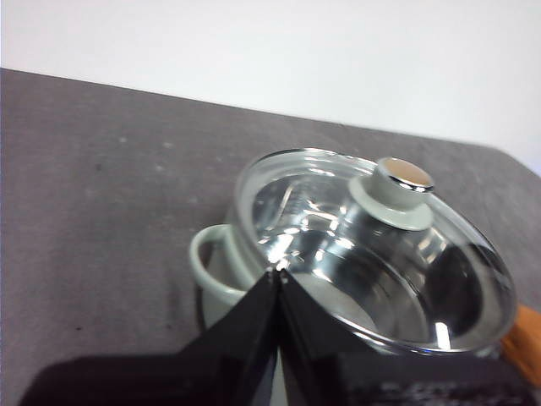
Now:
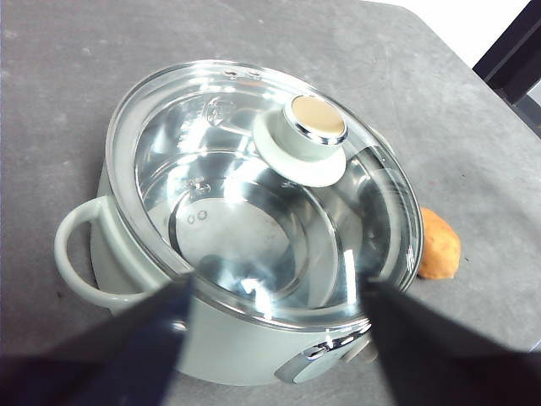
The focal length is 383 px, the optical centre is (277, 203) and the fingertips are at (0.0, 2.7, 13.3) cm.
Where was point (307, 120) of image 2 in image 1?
[397, 173]
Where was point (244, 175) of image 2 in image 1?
[334, 252]
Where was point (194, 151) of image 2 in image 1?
[297, 225]
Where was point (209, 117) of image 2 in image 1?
[311, 196]
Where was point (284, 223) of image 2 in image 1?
[366, 302]
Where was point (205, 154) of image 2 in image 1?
[305, 229]
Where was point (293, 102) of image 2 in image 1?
[386, 161]
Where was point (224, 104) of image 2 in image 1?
[324, 185]
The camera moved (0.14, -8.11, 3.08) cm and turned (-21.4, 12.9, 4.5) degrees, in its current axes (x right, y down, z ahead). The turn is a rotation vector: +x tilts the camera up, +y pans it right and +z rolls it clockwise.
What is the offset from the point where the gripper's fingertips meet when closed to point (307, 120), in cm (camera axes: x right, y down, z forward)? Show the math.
Same point in image 1: (397, 173)
Lens distortion: small
Corrected for the turn = (397, 173) rotated by (21.4, -12.9, -4.5) degrees = (305, 15)
Disparity in y = 15 - 120 = -105 px
Pixels from centre = 15 - 203 = -188 px
Depth = (focal length * move down - pixels from centre * move ahead) / disparity = (383 * (-8.11) - (-188) * 3.08) / (-105) = (-3106.13 - (-579.04)) / (-105) = -2527.09 / (-105) = 24.1 cm
Right of the camera = (x - centre x) * depth / focal length = (307 - 277) * 24.1 / 383 = 1.9 cm
Down from the camera = (y - centre y) * depth / focal length = (120 - 203) * 24.1 / 383 = -5.2 cm
Offset = (right, down, depth) - fingertips = (1.9, -5.2, 24.1) - (0.0, 2.7, 13.3) = (1.9, -7.9, 10.8) cm
If I closed now, would that point be between the fingertips? no
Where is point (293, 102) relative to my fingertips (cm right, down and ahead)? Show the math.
Same point in image 1: (386, 161)
Lens distortion: small
Corrected for the turn = (386, 161) rotated by (21.4, -12.9, -4.5) degrees = (294, 1)
Disparity in y = 1 - 102 = -101 px
Pixels from centre = 1 - 203 = -202 px
Depth = (focal length * move down - pixels from centre * move ahead) / disparity = (383 * (-8.11) - (-202) * 3.08) / (-101) = (-3106.13 - (-622.16)) / (-101) = -2483.97 / (-101) = 24.6 cm
Right of the camera = (x - centre x) * depth / focal length = (293 - 277) * 24.6 / 383 = 1.0 cm
Down from the camera = (y - centre y) * depth / focal length = (102 - 203) * 24.6 / 383 = -6.5 cm
Offset = (right, down, depth) - fingertips = (1.0, -6.5, 24.6) - (0.0, 2.7, 13.3) = (1.0, -9.2, 11.3) cm
If I closed now, would that point be between the fingertips? no
